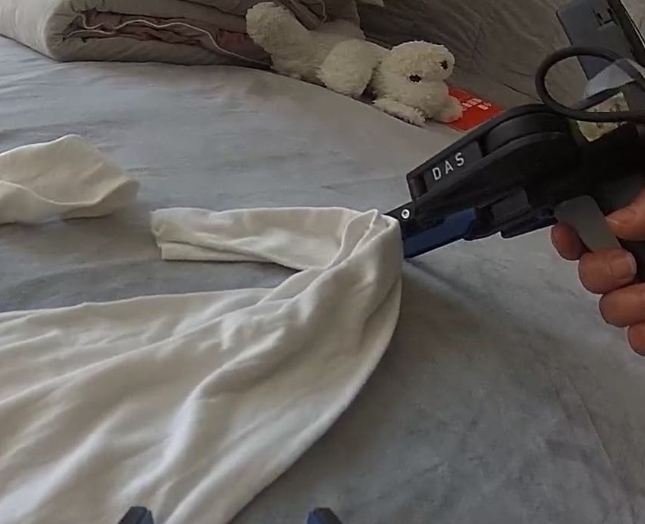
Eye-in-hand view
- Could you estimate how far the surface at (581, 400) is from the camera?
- I'd estimate 11.2 in.
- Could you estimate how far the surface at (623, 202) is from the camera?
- I'd estimate 9.2 in.
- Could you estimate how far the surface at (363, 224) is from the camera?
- I'd estimate 12.4 in.
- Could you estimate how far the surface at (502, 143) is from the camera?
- I'd estimate 9.3 in.
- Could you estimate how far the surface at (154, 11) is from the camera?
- I'd estimate 30.2 in.
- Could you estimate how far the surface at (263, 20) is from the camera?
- I'd estimate 30.3 in.
